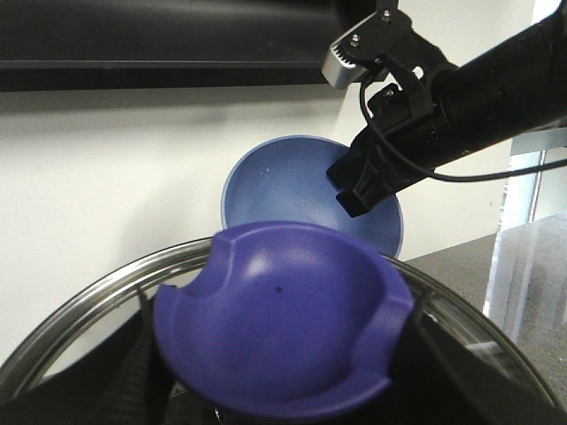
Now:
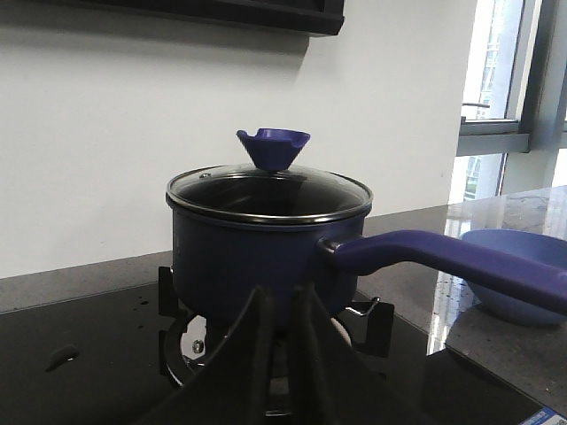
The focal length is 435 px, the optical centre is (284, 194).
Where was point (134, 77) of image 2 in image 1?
[161, 151]
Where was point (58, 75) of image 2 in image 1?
[78, 162]
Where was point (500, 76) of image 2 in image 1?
hidden
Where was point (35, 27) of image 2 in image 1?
[50, 113]
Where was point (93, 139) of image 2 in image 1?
[120, 223]
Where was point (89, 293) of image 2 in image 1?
hidden
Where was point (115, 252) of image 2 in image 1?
hidden
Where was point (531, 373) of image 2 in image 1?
out of view
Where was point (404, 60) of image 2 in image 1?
hidden
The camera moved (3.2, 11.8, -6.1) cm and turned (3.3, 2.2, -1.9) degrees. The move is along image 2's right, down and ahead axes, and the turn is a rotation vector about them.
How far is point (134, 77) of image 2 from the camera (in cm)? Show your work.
Match in image 1: (161, 151)
Lens distortion: small
Without the rotation = (161, 151) rotated by (-3.3, -2.2, 1.9) degrees = (144, 171)
Disparity in y = 171 − 77 = 94 px
Pixels from centre = 171 − 194 = -23 px
Depth = (focal length × move down − pixels from centre × move ahead) / disparity = (435 × 11.8 − (-23) × (-6.1)) / 94 = (5133 − 140.3) / 94 = 4992.7 / 94 = 53.1 cm
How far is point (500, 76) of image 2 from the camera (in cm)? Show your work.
Match in image 1: hidden, so can't triangulate
Depth ≈ 159.0 cm
